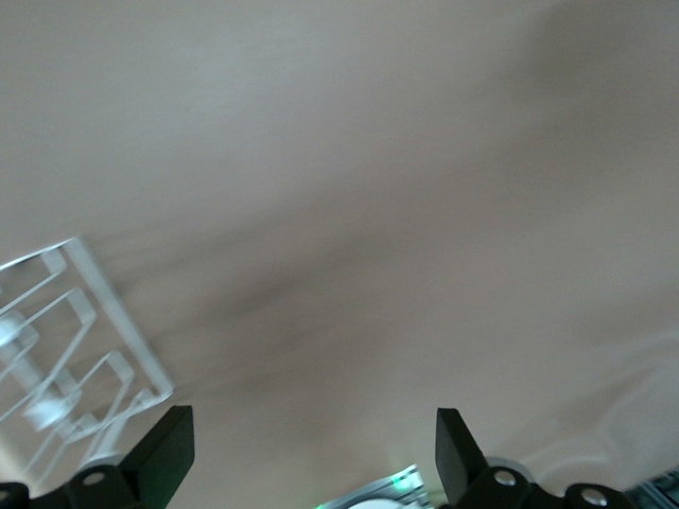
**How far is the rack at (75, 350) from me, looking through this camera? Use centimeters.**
49.7

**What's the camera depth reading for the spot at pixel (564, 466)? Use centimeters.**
71.0

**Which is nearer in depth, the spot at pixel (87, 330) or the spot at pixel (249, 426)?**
spot at pixel (87, 330)

